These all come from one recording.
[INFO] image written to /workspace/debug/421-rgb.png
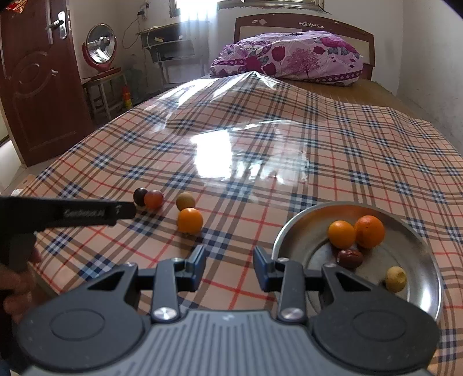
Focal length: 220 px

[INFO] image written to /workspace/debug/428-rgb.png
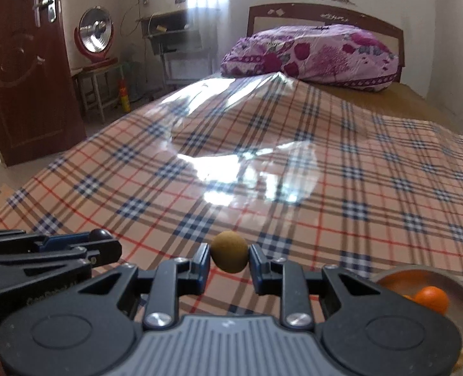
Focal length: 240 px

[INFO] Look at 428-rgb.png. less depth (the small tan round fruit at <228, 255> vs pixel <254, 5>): The small tan round fruit at <228, 255>.
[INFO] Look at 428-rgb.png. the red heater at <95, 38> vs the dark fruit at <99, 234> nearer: The dark fruit.
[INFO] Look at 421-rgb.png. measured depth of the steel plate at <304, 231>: 24cm.
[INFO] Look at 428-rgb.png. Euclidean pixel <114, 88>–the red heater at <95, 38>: 48cm.
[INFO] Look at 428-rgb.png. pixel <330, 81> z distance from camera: 88cm.
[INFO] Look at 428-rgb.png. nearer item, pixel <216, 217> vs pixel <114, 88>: Pixel <216, 217>.
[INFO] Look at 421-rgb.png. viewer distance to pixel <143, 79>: 185cm.
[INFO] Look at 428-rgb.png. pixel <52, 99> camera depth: 101cm.
